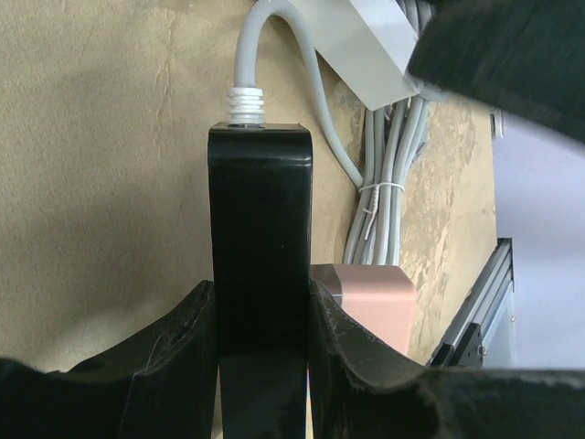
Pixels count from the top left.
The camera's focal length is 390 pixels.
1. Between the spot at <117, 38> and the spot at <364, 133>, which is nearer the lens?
The spot at <117, 38>.
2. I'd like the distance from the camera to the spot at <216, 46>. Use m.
0.187 metres.
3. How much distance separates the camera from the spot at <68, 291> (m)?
0.142 metres.
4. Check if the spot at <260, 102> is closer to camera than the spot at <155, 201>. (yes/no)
Yes.
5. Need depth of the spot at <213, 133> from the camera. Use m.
0.114 metres.
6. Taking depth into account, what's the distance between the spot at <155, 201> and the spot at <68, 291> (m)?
0.049 metres.
